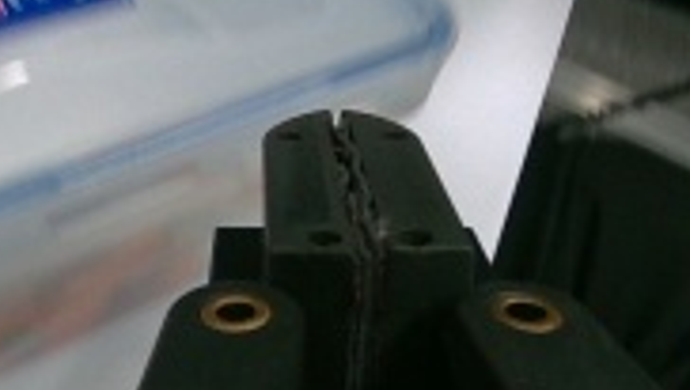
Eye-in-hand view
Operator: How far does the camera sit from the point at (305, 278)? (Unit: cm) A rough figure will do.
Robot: 8
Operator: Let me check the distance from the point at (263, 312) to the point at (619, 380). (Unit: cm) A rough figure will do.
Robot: 3
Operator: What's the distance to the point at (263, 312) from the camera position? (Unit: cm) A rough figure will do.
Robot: 7
